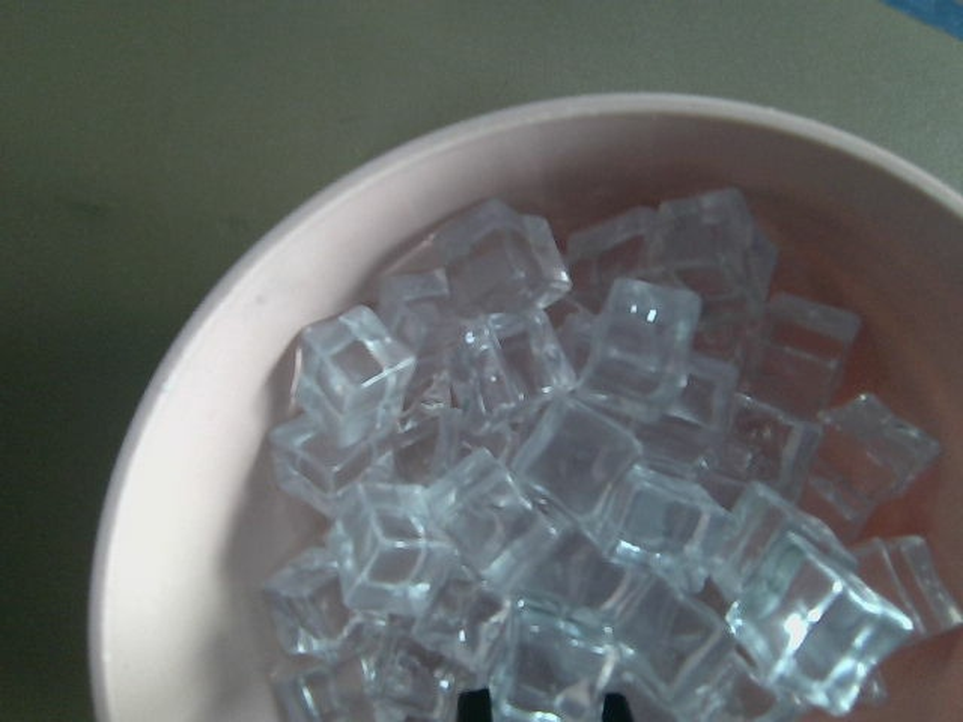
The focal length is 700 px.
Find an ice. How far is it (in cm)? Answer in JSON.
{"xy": [355, 372], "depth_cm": 16.5}
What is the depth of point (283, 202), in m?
0.225
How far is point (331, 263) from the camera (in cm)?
14.9
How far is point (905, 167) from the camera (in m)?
0.125
